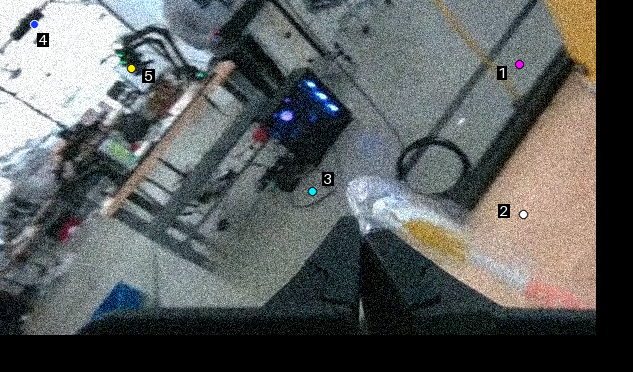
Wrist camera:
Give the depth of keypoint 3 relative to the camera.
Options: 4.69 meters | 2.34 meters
2.34 meters
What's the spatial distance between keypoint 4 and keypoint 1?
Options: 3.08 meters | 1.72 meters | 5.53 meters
3.08 meters
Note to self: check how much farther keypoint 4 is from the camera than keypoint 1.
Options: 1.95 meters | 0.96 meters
0.96 meters
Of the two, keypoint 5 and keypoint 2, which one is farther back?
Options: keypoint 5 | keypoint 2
keypoint 5
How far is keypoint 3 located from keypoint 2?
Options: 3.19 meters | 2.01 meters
2.01 meters
